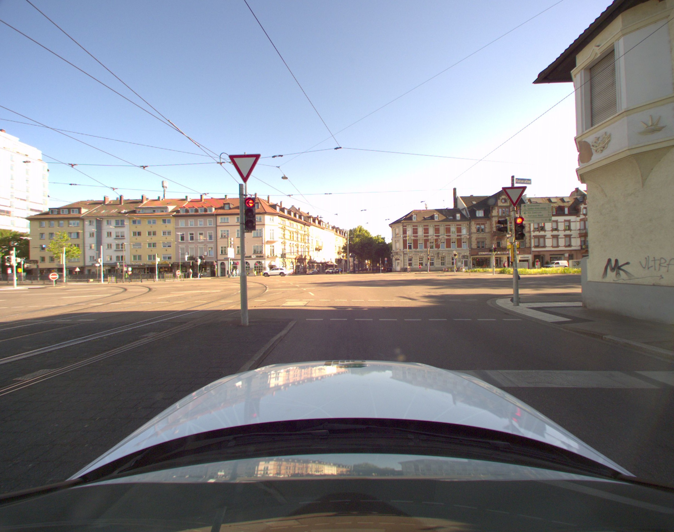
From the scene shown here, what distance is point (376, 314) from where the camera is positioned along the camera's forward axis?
25.4ft

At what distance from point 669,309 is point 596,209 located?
3.04 m

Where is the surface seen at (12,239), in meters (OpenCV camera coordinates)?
(-85.70, -6.49, 65.63)

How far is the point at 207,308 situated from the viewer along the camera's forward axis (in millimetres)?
9154

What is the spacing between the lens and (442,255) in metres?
57.4

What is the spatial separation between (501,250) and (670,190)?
57.3 meters

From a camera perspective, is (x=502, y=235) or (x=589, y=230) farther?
(x=502, y=235)

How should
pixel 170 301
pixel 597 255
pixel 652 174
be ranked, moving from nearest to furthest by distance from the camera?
pixel 652 174
pixel 597 255
pixel 170 301

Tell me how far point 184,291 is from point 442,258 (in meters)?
53.0

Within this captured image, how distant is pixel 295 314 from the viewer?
25.3ft

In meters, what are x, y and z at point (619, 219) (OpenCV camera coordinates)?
(7.35, -1.17, 6.68)

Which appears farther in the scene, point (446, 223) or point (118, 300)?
point (446, 223)

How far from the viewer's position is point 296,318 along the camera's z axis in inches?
282

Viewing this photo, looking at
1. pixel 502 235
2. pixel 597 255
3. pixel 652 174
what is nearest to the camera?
pixel 652 174

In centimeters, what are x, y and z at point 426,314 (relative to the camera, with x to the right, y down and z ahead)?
(258, 149, 768)

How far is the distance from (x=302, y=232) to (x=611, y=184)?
2706 inches

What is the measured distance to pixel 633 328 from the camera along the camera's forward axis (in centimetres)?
539

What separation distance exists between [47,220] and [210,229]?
38500 mm

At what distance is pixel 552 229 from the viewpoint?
56880mm

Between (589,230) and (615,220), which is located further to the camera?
(589,230)

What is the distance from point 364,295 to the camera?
40.5 feet

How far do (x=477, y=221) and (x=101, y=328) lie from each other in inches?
2513

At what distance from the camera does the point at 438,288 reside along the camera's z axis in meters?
15.1
